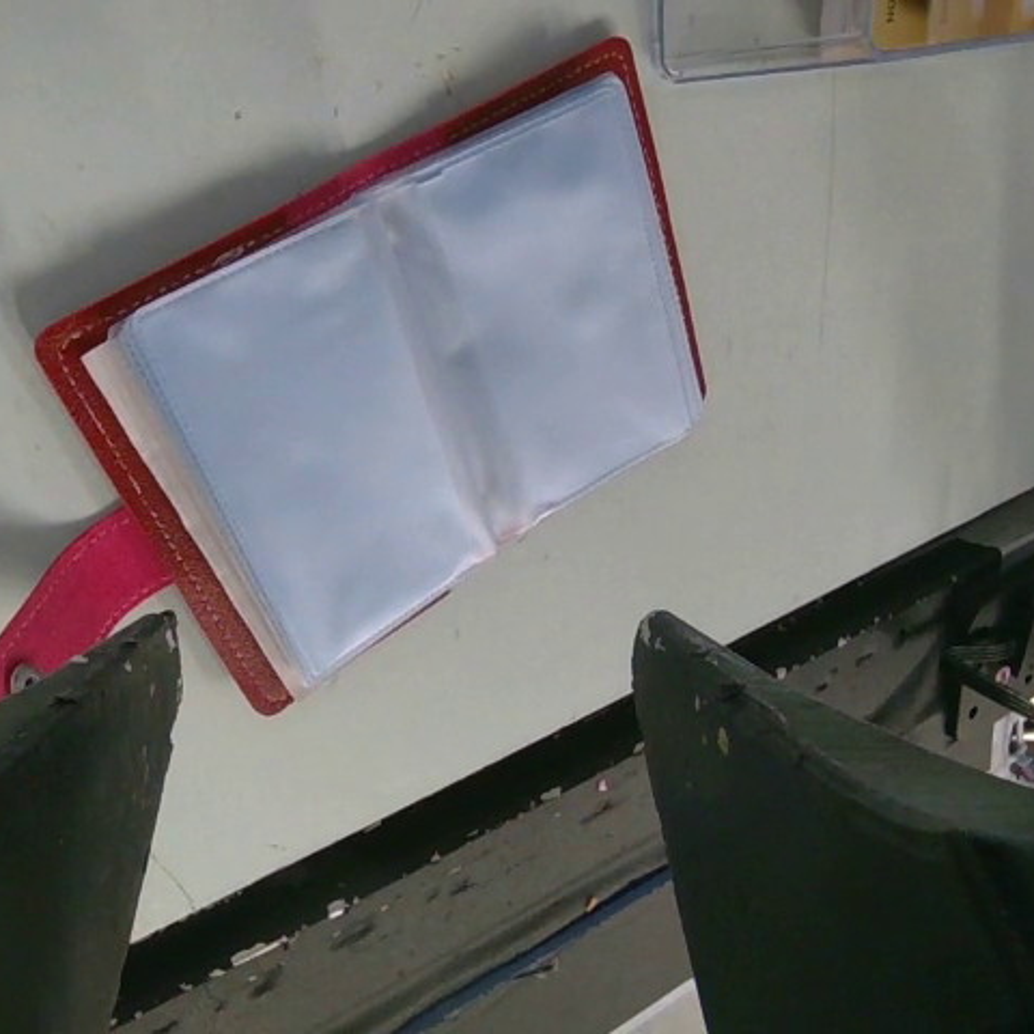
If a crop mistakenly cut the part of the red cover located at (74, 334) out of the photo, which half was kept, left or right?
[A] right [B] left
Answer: A
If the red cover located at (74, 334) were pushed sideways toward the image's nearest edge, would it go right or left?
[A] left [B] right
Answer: A
